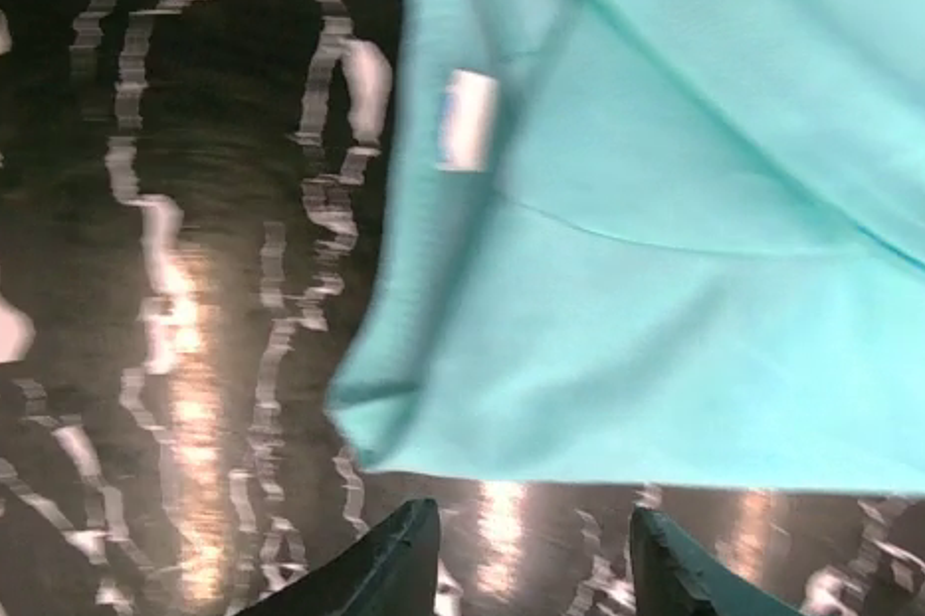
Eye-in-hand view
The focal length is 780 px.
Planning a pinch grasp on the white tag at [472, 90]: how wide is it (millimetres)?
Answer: 14mm
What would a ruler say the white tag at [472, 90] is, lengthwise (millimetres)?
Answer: 27mm
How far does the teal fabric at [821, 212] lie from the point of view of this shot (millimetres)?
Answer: 240mm
